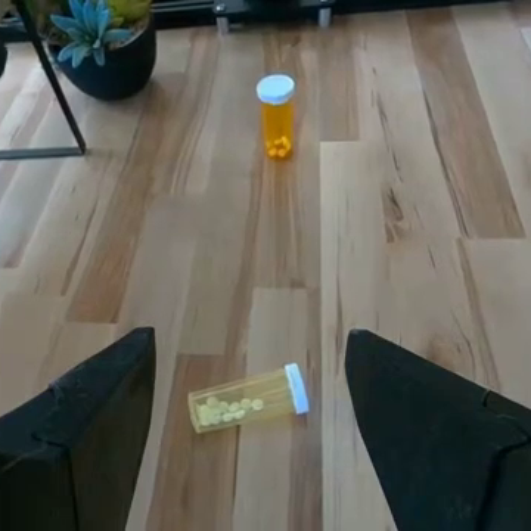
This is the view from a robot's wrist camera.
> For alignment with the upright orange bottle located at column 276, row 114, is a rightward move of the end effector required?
yep
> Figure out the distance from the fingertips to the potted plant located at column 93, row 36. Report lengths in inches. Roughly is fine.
The fingertips are 15 in from the potted plant located at column 93, row 36.
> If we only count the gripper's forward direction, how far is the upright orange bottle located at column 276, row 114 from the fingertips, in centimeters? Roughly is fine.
28 cm.
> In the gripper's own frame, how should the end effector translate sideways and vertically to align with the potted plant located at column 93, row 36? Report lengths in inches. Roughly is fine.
To center the potted plant located at column 93, row 36 on the tool axis, the gripper moves 5 in left and 4 in up.
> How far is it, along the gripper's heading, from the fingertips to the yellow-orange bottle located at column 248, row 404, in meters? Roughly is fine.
It's 0.14 m.
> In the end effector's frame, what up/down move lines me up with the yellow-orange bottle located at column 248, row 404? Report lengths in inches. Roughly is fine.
In the gripper frame, the vertical correction needed to align with the yellow-orange bottle located at column 248, row 404 is 4 in down.
